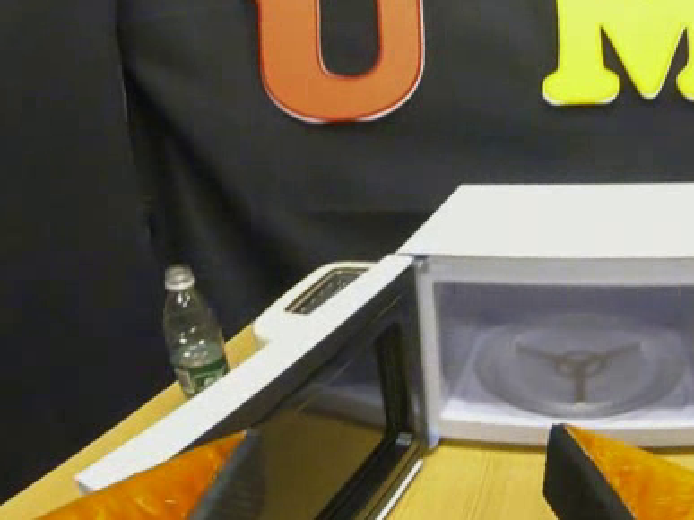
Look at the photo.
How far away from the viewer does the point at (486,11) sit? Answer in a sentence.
The depth is 721 mm.
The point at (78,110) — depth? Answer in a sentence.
That's 810 mm.
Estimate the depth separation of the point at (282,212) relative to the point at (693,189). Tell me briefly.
341 mm, approximately.
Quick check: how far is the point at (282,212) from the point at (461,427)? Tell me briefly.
About 486 mm apart.
